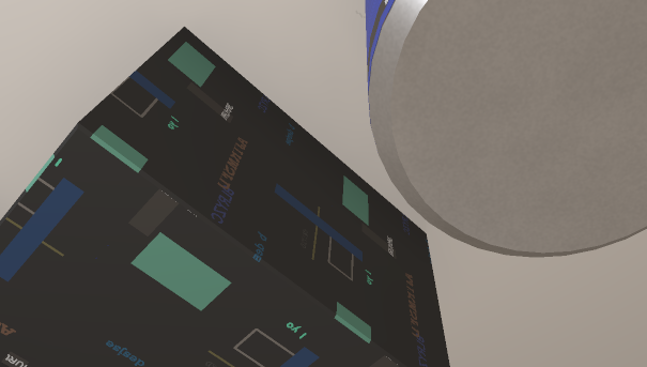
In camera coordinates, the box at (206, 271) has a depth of 0.15 meters.
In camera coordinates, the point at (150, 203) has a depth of 0.14 meters.
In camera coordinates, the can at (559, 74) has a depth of 0.10 meters.
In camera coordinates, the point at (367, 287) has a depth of 0.18 meters.
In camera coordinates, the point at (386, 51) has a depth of 0.11 meters.
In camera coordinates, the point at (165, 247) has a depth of 0.15 meters.
